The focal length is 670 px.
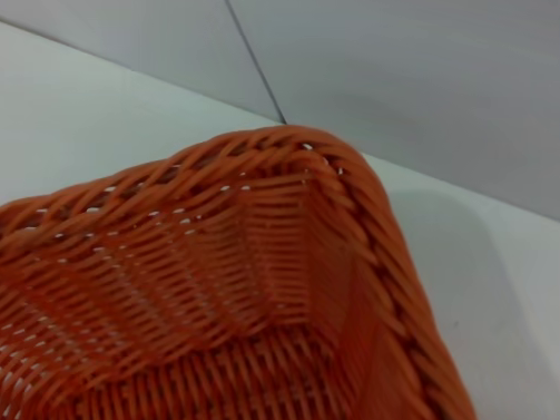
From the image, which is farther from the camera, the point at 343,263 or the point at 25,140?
the point at 25,140

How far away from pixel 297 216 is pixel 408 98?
6.5cm

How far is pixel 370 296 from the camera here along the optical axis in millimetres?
197

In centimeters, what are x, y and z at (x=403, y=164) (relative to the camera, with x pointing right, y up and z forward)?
(5.5, 2.0, 30.1)

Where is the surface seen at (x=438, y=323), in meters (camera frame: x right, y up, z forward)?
(0.061, -0.044, 0.263)

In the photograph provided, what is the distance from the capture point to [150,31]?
33.7cm

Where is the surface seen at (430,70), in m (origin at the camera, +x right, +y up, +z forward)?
(0.051, 0.048, 0.231)

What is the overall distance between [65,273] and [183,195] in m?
0.053

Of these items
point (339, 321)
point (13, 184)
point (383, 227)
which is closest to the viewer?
point (383, 227)

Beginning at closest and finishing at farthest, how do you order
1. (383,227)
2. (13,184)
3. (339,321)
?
(383,227) < (339,321) < (13,184)

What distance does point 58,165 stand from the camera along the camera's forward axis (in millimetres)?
370

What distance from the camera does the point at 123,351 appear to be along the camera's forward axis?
10.86 inches

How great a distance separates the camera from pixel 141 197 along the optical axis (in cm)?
21.6

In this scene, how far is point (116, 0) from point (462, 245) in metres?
0.201

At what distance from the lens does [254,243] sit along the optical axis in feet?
0.794

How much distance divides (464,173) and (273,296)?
9.3cm

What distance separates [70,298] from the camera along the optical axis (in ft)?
0.812

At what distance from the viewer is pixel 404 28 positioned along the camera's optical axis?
219 millimetres

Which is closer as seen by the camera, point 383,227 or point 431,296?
point 383,227

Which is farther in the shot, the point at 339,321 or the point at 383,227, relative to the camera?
the point at 339,321

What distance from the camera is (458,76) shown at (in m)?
0.225

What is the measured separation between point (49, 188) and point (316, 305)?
178mm

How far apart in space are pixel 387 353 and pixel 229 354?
0.101 metres
